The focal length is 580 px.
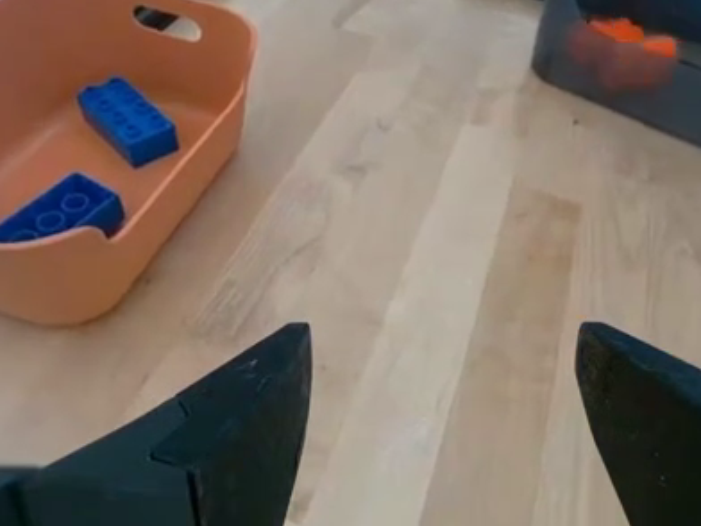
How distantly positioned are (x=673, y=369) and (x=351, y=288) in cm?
24.7

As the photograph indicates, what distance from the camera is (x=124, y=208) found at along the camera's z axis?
34.8 cm

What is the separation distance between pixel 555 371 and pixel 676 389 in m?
0.24

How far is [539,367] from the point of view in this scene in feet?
0.98

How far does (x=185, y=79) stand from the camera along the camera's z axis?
38.4 cm

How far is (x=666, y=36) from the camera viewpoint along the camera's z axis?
517mm

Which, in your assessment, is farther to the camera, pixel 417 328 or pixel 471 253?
pixel 471 253

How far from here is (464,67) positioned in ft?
1.55

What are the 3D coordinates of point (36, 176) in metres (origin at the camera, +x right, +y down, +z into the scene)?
(-0.187, -0.052, 0.358)

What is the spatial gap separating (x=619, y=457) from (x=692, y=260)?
32.0 centimetres

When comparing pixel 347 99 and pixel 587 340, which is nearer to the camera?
pixel 587 340

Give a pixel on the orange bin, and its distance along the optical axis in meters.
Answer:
(31,163), 0.364 meters

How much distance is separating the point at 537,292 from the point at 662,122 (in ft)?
0.69

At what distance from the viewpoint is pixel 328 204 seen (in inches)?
14.25

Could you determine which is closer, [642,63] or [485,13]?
[642,63]

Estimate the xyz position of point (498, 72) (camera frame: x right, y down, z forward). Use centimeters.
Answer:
(12.3, -15.8, 47.0)

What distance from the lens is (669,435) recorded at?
74mm

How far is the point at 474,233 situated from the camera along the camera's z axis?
356 millimetres
